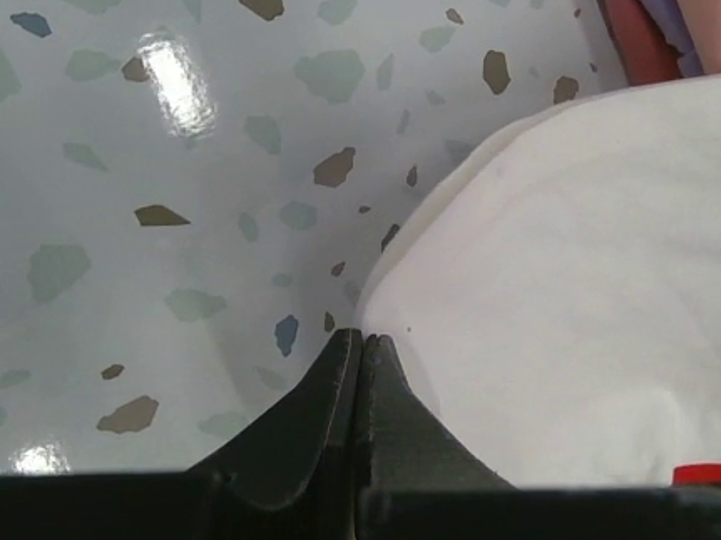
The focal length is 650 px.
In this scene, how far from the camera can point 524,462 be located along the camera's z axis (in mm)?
306

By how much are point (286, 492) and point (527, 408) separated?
0.813ft

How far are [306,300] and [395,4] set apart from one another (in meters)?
0.12

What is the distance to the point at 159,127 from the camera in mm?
233

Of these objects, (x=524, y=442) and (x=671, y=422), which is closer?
(x=524, y=442)

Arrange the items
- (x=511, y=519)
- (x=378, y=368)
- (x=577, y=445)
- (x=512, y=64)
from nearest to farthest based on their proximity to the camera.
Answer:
(x=511, y=519) < (x=378, y=368) < (x=512, y=64) < (x=577, y=445)

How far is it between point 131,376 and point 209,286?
0.04 meters

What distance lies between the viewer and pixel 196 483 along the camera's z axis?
0.04 metres

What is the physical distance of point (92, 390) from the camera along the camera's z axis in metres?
0.23

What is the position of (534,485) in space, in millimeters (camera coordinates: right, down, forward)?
(81, 100, 303)

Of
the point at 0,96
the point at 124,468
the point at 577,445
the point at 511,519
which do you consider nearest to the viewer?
the point at 511,519

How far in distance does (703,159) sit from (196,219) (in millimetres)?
197

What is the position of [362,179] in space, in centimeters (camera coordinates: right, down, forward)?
(0.1, -3.7, 26.3)

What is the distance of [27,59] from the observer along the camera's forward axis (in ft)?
0.71

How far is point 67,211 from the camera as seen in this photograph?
225 millimetres

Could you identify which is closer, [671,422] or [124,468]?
[124,468]

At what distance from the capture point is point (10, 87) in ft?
0.70

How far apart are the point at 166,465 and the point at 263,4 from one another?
175mm

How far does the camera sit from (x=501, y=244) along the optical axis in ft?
0.80

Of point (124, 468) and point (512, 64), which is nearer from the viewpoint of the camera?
point (124, 468)

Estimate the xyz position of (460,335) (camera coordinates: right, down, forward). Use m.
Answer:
(0.041, 0.026, 0.267)

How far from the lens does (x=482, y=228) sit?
0.23m

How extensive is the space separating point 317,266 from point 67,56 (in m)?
0.12
